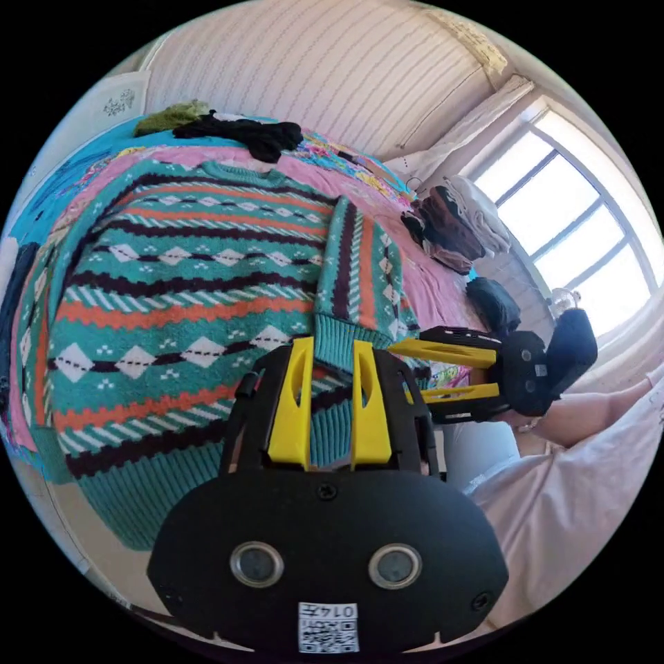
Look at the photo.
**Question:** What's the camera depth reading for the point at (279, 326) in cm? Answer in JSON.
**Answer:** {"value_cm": 19.4}

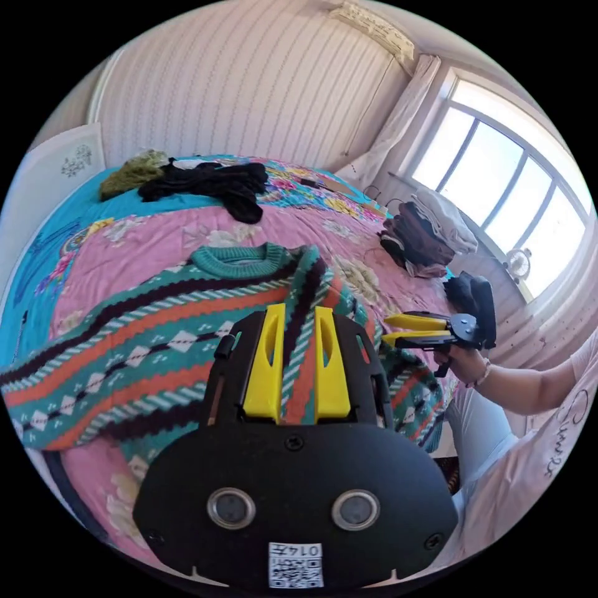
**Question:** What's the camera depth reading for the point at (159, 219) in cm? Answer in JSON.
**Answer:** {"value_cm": 34.3}

